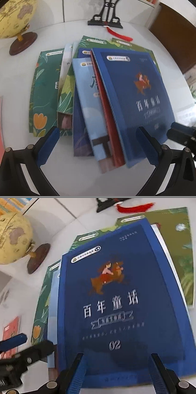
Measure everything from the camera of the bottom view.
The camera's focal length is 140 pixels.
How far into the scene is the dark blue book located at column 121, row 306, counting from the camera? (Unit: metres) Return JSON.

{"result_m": 0.157}

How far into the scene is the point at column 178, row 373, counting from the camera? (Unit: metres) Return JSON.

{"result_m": 0.099}

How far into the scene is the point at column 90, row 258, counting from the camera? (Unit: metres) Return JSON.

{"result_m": 0.218}

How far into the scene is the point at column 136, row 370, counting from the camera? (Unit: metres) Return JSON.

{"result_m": 0.120}

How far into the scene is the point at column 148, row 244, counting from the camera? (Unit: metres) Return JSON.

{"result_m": 0.173}

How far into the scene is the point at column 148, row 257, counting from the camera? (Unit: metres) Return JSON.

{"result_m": 0.164}

